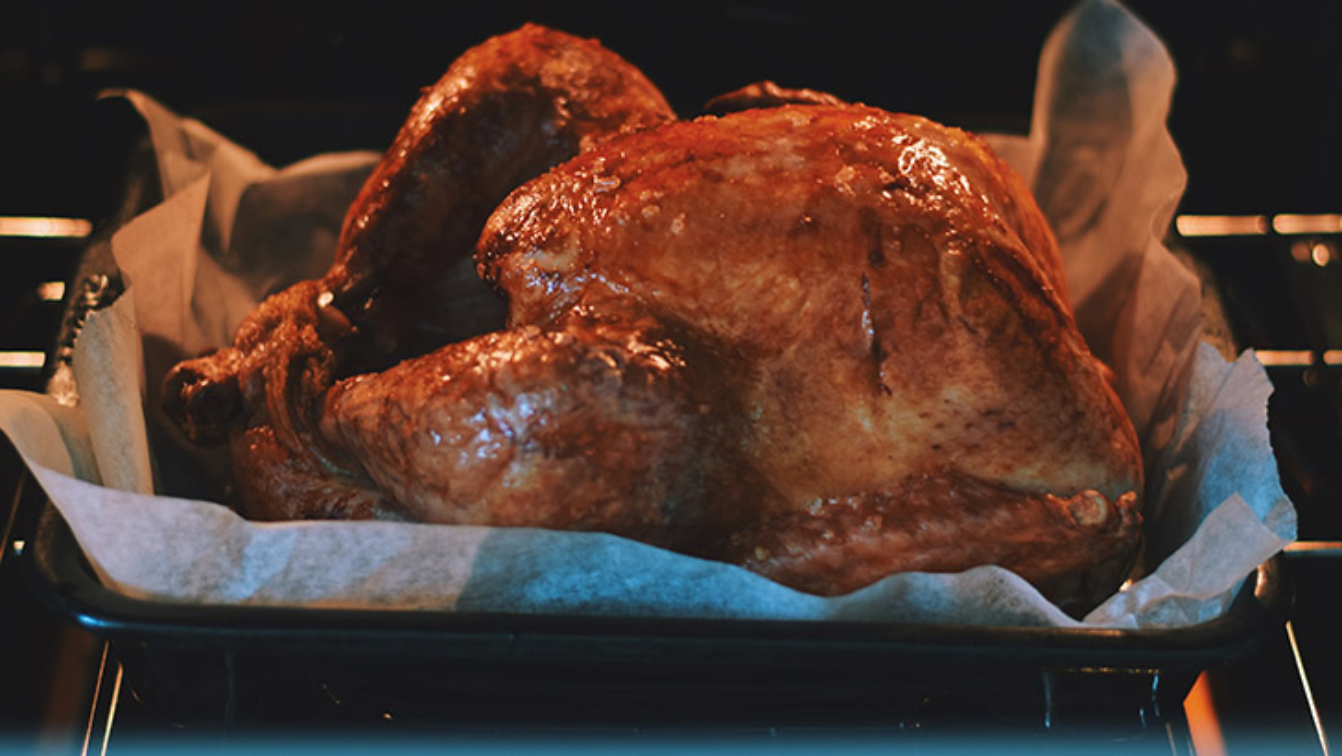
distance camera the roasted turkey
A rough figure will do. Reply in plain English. Depth: 74cm.
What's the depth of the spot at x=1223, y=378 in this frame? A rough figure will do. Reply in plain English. 78cm, roughly.
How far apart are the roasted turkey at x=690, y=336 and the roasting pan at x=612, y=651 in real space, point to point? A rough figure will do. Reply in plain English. Straight line: 13cm.
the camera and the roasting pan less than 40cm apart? no
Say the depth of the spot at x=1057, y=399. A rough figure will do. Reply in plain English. Maybe 72cm.
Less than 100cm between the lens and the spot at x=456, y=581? yes
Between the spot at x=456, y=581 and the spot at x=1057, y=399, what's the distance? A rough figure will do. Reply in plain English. Looks like 22cm.
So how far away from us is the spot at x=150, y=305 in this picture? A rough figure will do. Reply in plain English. Maybe 84cm.
